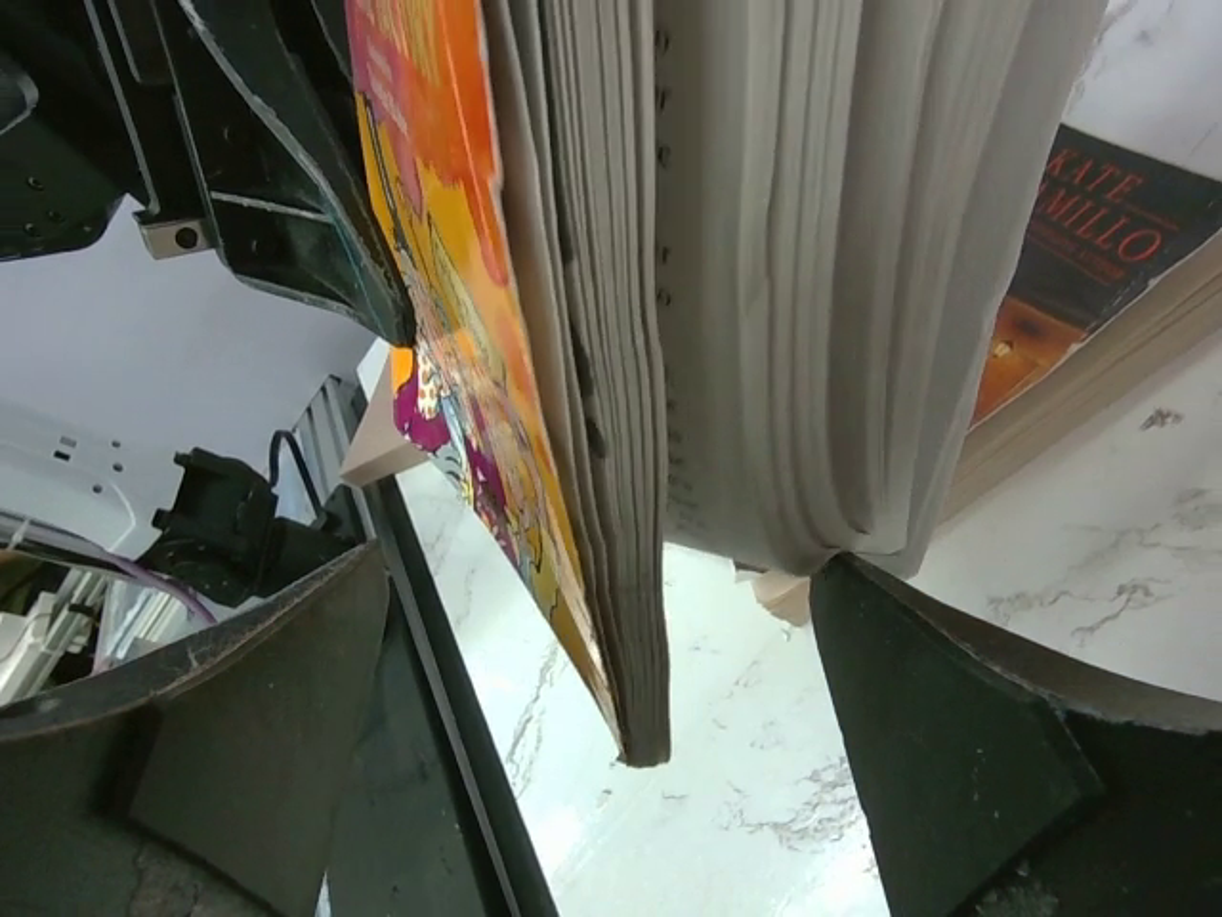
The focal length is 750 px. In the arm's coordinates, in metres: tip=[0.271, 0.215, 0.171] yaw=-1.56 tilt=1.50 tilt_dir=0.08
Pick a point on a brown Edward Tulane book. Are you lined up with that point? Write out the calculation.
Brown Edward Tulane book: pixel (1114, 291)
Spot straight below the gripper: (597, 564)
Gap right in the image ≈ 0.103 m
Gap up in the image ≈ 0.106 m
Image right, in the arm's axes = (cos(yaw), sin(yaw)) = (cos(-1.56), sin(-1.56)) = (0.011, -1.000)
Image up, in the arm's axes = (-sin(yaw), cos(yaw)) = (1.000, 0.011)
Move = gap right × image right + gap up × image up = 0.103 × (0.011, -1.000) + 0.106 × (1.000, 0.011) = (0.107, -0.102) m
New position = tip + move = (0.271, 0.215) + (0.107, -0.102) = (0.378, 0.113) m
Length of the move = √(0.107² + (-0.102)²) = 0.148 m
Lined up (within 0.02 m)? 0.148 ≥ 0.02, so no
